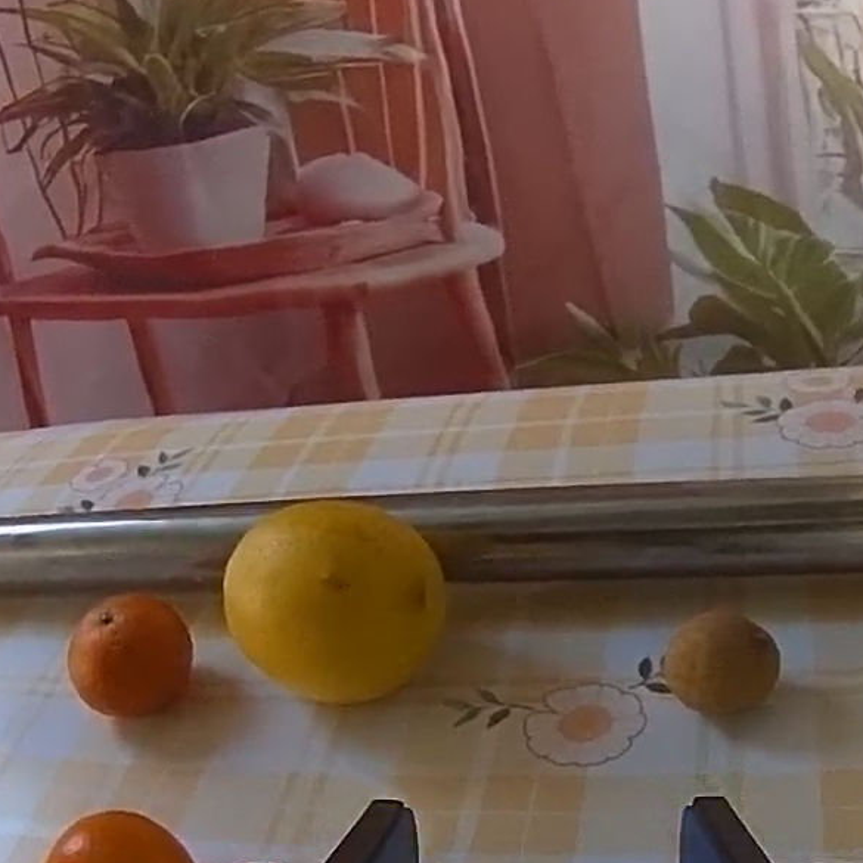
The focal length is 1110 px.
Ignoring perspective, the bigger of the large lemon at column 332, row 595 and the orange at column 127, row 655 is the large lemon.
For the orange at column 127, row 655 to get to the small brown fruit at column 717, row 663, it must be dragged across the image to the right.
Measured along the camera's axes, the move that sends the large lemon at column 332, row 595 to where the small brown fruit at column 717, row 663 is comes to 9 centimetres to the right, 2 centimetres down and 1 centimetre back.
